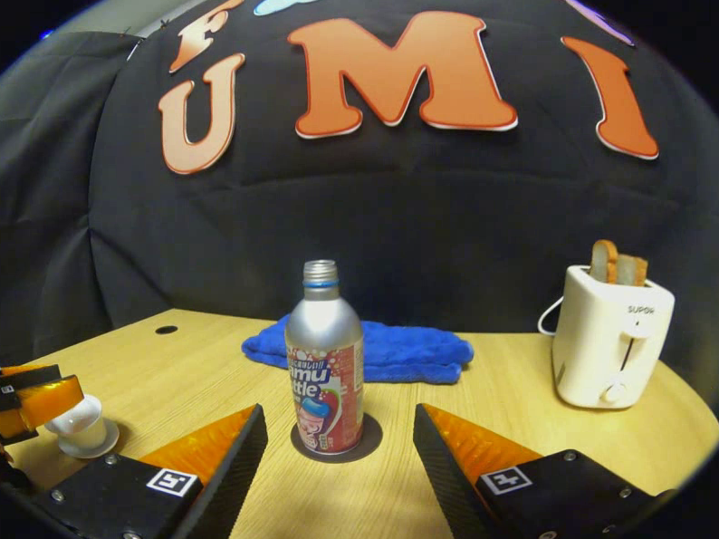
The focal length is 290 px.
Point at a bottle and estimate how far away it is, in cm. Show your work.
Location: (323, 326)
Edge pixels: (287, 358), (362, 356)
Apparent size = √((362 - 287)² + (358 - 356)²) = 75 px
True size ≈ 5.5 cm
Depth = focal length · true size / apparent size = 290 · 5.5 / 75 = 21.3 cm
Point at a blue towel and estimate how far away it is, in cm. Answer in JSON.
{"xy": [408, 353], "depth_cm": 37.6}
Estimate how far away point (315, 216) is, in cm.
48.7
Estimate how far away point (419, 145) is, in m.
0.377
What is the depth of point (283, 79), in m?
0.393
